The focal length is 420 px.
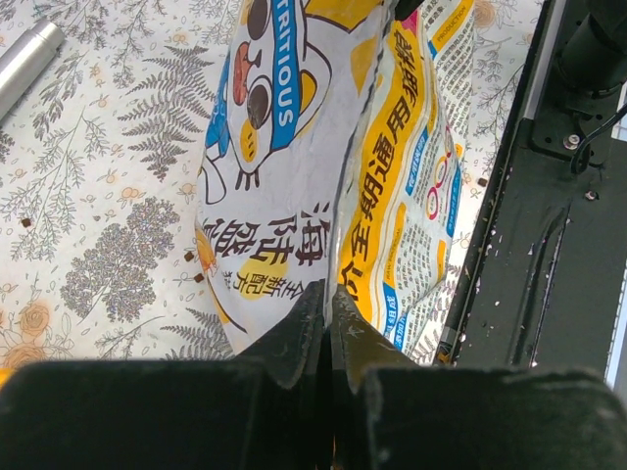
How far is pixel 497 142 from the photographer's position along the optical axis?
1.318 ft

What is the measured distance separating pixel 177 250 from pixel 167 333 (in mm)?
76

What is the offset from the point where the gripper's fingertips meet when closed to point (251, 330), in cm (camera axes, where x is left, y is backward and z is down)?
(3.1, -2.8, 2.0)

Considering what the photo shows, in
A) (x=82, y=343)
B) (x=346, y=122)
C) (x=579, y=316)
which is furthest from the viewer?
(x=82, y=343)

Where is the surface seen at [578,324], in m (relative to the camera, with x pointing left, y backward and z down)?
(-0.227, -0.347, 0.077)

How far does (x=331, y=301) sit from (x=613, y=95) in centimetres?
42.2

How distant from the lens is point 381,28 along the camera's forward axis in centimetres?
15.9

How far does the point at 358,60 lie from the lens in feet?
0.54

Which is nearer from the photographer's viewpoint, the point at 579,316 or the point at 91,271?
the point at 579,316

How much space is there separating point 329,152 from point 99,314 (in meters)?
0.32

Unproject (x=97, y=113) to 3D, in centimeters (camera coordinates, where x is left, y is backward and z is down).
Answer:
(22.4, -44.7, -12.7)

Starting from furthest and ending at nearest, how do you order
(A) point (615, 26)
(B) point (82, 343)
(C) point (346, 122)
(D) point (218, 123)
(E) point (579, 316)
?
(B) point (82, 343)
(E) point (579, 316)
(A) point (615, 26)
(D) point (218, 123)
(C) point (346, 122)

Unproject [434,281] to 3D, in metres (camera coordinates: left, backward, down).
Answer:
(-0.067, -0.231, 0.026)

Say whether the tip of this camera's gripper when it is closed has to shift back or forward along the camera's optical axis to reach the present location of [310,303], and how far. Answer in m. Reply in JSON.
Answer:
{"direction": "back", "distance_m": 0.030}

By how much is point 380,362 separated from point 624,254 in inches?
15.15

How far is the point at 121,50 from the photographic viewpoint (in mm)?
466

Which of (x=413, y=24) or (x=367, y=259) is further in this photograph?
(x=413, y=24)

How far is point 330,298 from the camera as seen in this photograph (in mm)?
126

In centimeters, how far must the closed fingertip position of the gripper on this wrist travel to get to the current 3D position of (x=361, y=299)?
2.1

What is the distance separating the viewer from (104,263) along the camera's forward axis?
0.40 meters

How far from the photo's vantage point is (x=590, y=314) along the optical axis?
0.35 metres

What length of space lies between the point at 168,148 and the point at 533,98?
0.37m

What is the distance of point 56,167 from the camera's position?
0.43 m

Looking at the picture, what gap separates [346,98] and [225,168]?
0.11 meters

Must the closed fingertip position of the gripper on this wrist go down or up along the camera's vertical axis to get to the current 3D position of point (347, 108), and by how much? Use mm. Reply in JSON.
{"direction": "up", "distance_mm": 69}

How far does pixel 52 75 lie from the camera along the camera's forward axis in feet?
1.52

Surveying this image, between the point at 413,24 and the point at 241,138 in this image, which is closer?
the point at 413,24
